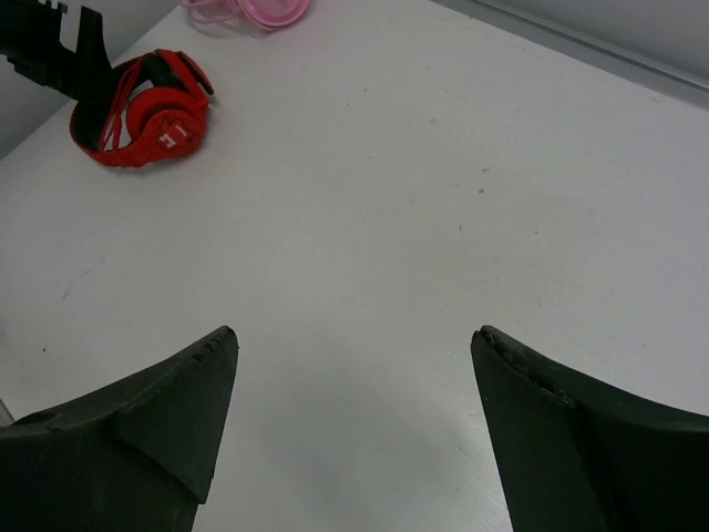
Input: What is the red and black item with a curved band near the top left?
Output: It looks like a pair of headphones.
Input: Looking at this photo, what's the depth of the spot at (183, 501)? Answer in inches. Don't use digits.
Output: Four inches
Input: How far away does the spot at (318, 397) sit from the point where this was shot? Answer in inches. Don't use digits.
Output: Sixteen inches
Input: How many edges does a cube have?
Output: Twelve edges
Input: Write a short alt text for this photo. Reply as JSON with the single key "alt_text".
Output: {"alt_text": "A mostly bare white surface seen between two dark gripper fingers, with colourful items near the top left"}
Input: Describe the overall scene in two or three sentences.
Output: A wrist or gripper camera looks down at a pale, lightly marked surface that is mostly empty. Two dark gripper fingers reach in from the bottom corners, and a few items sit near the top left. A raised light-coloured edge or wall runs along the upper right.
